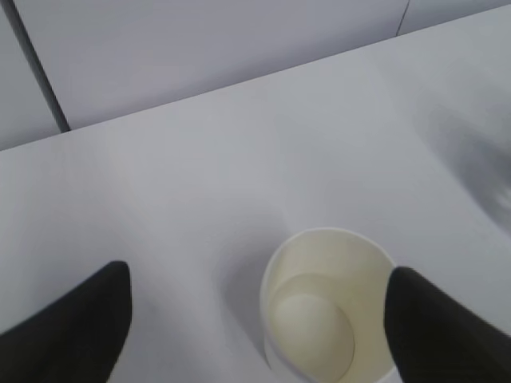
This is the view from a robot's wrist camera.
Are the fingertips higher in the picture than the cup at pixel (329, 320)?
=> Yes.
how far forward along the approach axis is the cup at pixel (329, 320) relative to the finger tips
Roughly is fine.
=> 11 cm.
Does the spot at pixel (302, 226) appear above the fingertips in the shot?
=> Yes.
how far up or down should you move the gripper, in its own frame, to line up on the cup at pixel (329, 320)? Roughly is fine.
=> 11 cm down.
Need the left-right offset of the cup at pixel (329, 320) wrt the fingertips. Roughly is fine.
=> 5 cm to the right.
